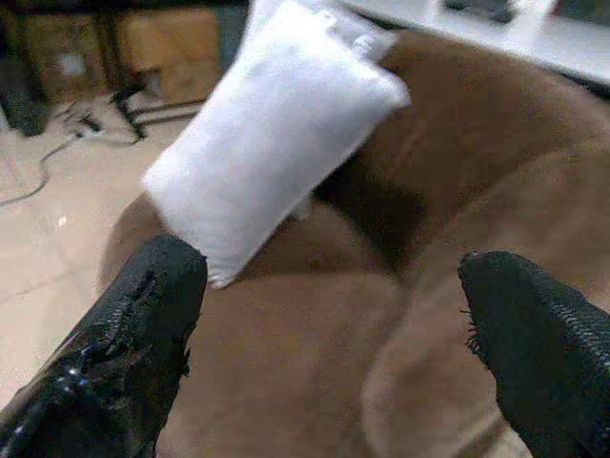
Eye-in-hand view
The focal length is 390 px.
> Find the depth of the seat at pixel (314, 353). Give it in m.
0.562
> what's the real distance the spot at (207, 123) to the spot at (262, 218)
Give it in m.
0.170
> Is the spot at (369, 343) set back farther from the camera than the spot at (392, 405)? Return a boolean.
true
> What depth would a depth sensor at the camera report for the spot at (350, 363) in m?
0.562
> So how far away from us is the spot at (322, 168) in this picture in m?
0.569
> what is distance of the spot at (262, 218) to the camera
Give it in m.
0.589
> Is the spot at (207, 123) less than 1 meter out from the lens? Return a boolean.
true
